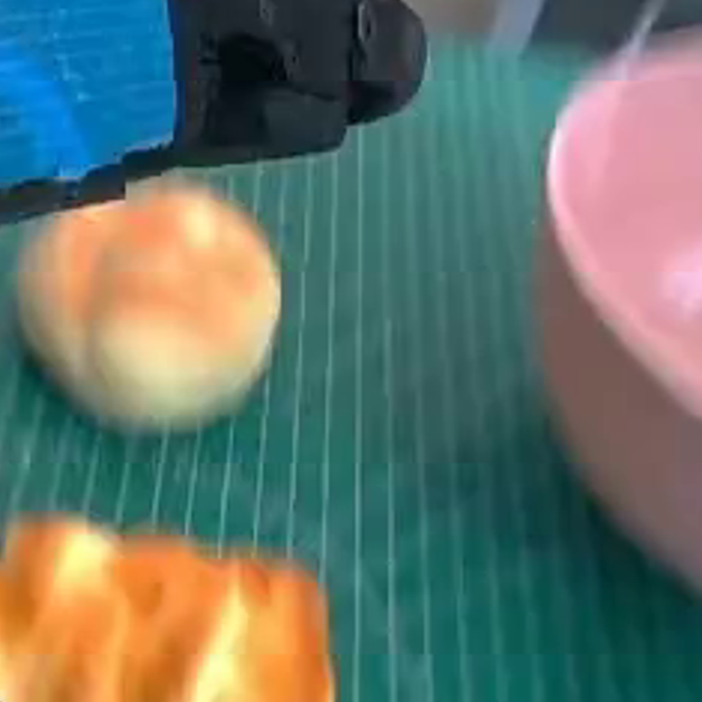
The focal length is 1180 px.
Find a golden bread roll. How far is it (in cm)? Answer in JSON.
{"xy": [147, 291], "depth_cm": 32.7}
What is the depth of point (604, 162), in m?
0.36
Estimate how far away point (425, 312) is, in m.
0.41
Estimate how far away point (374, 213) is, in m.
0.44
